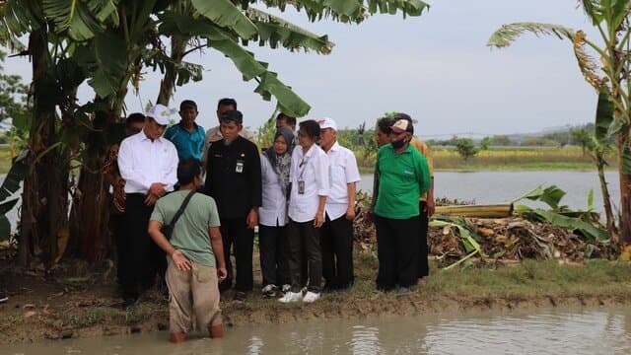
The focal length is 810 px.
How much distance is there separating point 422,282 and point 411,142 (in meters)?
1.40

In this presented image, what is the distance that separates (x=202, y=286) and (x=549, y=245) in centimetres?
496

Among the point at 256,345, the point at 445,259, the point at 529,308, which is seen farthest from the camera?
the point at 445,259

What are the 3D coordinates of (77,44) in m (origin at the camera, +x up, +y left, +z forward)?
(1.18, 2.12, 7.20)

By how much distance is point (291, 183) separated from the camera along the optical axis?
7.40m

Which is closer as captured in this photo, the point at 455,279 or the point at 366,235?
the point at 455,279

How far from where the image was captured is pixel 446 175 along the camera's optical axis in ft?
135

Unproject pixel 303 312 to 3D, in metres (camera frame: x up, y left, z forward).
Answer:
(-1.17, 0.11, 7.07)

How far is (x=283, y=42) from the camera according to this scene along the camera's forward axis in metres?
7.90

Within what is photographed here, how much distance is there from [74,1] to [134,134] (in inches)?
52.1

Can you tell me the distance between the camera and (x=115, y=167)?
7500 mm

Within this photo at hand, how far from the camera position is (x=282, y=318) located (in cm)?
695

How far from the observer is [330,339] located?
21.2 ft

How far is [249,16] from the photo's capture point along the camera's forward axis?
10.0 metres

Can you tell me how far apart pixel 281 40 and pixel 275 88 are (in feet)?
4.22

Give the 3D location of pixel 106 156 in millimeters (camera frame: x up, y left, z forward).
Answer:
(206, 2024, 7859)

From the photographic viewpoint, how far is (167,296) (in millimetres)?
7250

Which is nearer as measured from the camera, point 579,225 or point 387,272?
point 387,272

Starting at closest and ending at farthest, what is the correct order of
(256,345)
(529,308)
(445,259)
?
1. (256,345)
2. (529,308)
3. (445,259)

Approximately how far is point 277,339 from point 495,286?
2.64 m

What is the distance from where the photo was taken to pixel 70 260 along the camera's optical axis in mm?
8117

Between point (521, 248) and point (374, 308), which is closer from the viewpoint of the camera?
point (374, 308)

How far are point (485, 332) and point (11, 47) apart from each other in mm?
7025
